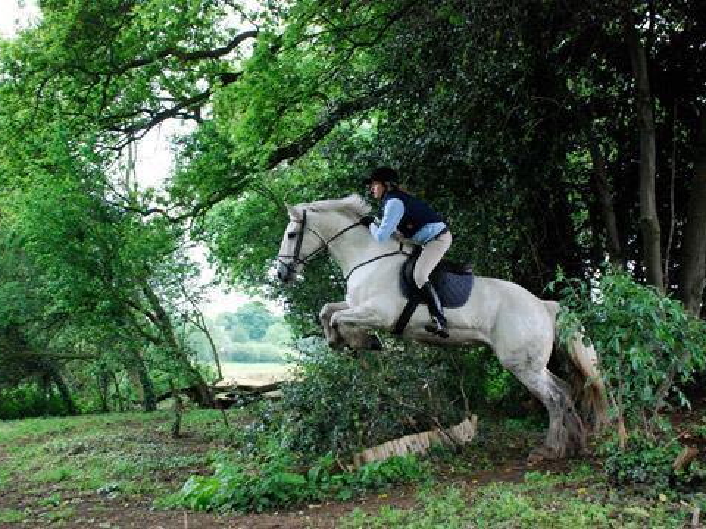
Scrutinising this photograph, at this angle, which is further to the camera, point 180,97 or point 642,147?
point 180,97

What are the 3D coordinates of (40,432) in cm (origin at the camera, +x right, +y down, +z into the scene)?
(-680, 367, 1393)

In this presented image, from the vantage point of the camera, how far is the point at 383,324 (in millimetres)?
6778

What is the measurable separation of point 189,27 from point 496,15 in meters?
6.42

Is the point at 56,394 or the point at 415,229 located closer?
the point at 415,229

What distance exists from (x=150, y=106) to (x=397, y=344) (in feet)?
28.9

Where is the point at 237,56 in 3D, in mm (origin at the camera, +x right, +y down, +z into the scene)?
(-2464, -4438, 13876)

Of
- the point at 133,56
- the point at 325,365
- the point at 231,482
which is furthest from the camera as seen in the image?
the point at 133,56

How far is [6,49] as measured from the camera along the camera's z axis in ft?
38.2

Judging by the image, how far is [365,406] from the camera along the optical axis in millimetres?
7520

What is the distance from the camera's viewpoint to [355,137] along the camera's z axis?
1192 centimetres

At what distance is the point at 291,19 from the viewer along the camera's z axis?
9.84 metres

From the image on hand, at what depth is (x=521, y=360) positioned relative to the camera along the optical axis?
721 centimetres

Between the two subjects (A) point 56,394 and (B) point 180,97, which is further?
(A) point 56,394

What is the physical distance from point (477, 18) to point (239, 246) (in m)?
7.72

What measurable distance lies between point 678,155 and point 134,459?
31.0 ft

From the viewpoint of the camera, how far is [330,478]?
6.69 metres

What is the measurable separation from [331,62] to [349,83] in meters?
0.68

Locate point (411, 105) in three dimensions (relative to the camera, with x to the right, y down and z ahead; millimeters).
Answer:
(849, -2346, 9712)

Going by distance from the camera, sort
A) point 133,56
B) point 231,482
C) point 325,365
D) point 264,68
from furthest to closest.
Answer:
point 133,56
point 264,68
point 325,365
point 231,482

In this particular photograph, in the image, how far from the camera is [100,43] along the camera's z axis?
11.9m

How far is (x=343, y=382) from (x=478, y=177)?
11.4ft

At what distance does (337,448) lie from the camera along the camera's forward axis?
23.7 feet
